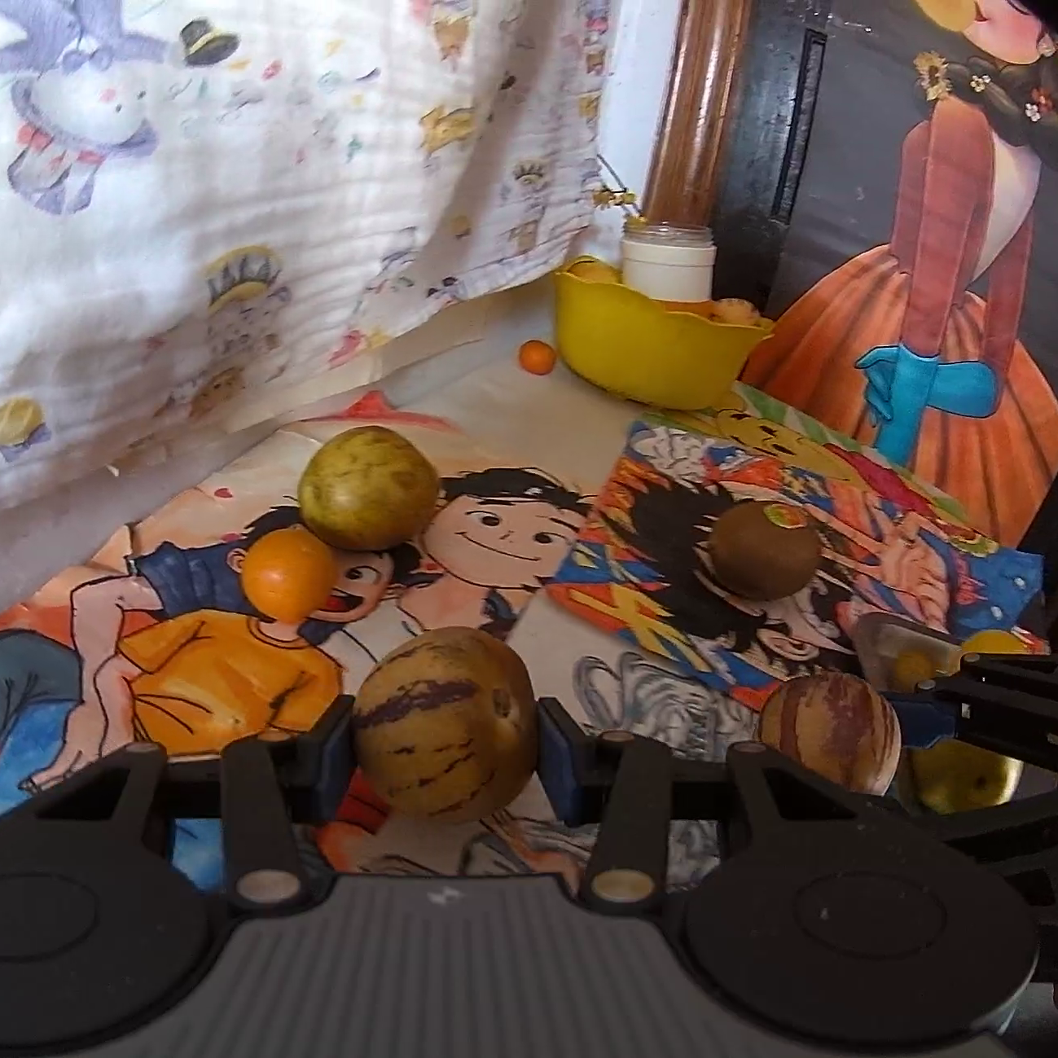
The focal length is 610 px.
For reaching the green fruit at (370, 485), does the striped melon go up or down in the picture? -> Up.
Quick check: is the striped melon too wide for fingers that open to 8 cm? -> No.
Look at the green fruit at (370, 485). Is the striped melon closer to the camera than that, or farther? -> Closer.
